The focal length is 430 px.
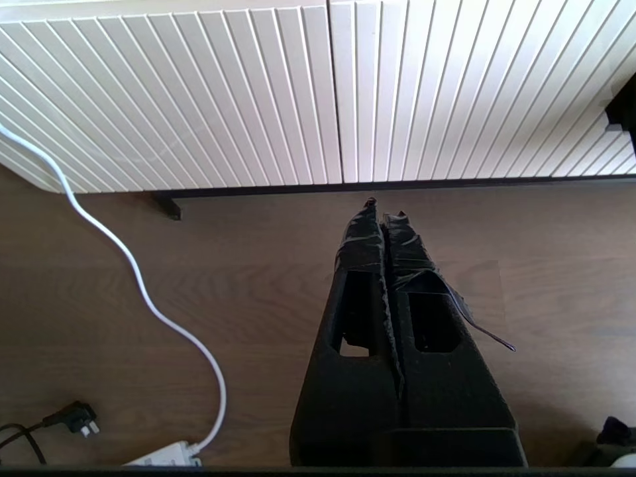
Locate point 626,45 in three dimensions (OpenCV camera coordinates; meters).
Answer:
(0.278, -0.174, 0.378)

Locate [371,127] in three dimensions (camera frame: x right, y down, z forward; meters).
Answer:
(0.061, -0.126, 0.493)

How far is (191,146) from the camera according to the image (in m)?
0.527

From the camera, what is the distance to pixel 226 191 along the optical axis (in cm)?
71.8

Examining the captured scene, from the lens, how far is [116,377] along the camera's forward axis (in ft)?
2.149

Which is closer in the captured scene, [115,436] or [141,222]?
[115,436]

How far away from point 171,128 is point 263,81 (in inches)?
5.19

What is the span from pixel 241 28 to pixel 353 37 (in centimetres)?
9.4

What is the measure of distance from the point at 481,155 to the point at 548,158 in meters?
0.094

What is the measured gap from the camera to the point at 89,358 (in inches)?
26.34

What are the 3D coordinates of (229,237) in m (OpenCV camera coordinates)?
(-0.148, -0.001, 0.730)

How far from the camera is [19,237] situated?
2.466ft

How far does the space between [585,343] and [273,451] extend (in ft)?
1.600

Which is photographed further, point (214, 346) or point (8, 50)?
point (214, 346)

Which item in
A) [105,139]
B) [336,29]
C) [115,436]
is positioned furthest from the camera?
[115,436]

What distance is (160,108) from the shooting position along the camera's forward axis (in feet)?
1.509

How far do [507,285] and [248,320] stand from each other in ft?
1.347

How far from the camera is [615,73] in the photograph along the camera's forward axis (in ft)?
1.342

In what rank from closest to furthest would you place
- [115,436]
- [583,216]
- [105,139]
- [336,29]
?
[336,29], [105,139], [115,436], [583,216]

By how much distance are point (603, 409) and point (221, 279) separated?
602 mm

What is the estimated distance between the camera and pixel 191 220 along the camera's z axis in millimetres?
745

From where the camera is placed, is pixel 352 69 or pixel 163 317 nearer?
pixel 352 69

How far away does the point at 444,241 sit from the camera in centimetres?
70.6
